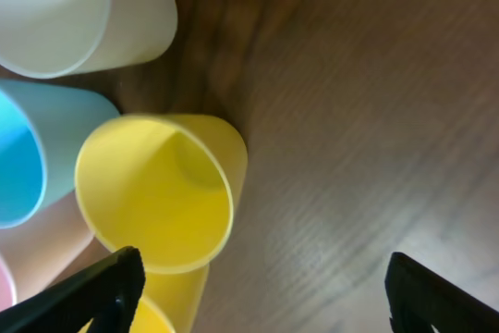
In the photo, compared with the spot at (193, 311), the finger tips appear higher.
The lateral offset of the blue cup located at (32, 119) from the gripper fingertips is 108 mm to the left.
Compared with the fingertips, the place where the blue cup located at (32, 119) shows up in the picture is higher.
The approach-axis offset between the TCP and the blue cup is 64 mm.
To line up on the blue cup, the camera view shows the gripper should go up.
